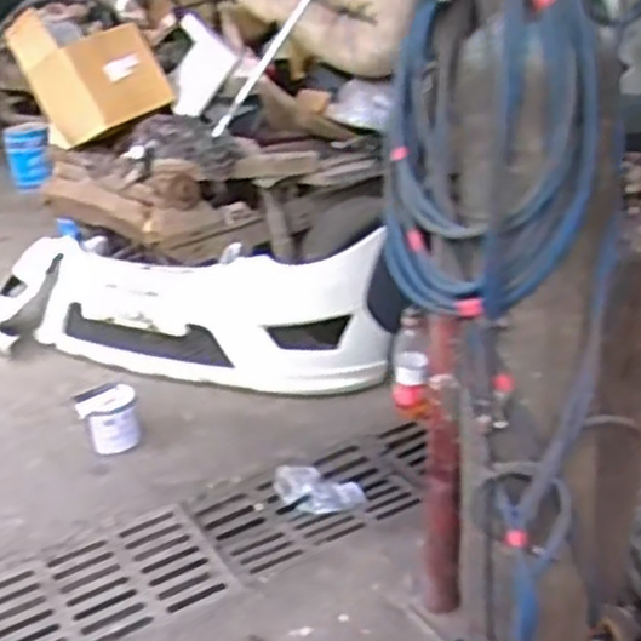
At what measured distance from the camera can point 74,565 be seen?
2.303 metres

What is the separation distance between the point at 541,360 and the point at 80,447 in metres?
1.854

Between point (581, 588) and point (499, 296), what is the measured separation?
0.537m

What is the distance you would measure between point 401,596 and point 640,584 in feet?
1.914

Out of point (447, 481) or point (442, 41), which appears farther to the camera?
point (447, 481)

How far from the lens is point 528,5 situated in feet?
3.843

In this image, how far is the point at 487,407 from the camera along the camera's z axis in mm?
1336

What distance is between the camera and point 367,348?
2961mm

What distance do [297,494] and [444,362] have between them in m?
1.069

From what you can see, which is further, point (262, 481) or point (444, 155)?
point (262, 481)

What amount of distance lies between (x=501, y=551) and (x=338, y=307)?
163.7cm

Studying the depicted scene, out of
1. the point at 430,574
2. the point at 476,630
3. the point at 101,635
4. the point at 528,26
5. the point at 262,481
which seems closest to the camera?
the point at 528,26

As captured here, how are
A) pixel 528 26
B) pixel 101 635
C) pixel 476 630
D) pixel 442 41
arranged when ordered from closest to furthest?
pixel 528 26
pixel 442 41
pixel 476 630
pixel 101 635

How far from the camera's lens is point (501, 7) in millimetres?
1183

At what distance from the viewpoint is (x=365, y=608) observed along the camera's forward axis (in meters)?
1.999

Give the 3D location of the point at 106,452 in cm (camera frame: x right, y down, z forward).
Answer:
(-63.6, 39.3, 269.5)

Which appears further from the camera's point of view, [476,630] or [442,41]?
[476,630]

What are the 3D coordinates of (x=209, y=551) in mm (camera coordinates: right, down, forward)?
(-281, 585, 2278)

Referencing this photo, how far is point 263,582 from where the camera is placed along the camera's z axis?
2.160 metres

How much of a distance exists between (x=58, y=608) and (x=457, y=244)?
1.414 meters

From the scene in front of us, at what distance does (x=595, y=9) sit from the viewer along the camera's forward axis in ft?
3.982

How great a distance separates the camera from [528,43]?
3.863ft

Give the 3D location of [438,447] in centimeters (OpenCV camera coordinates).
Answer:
(21.8, 23.6, 167.2)
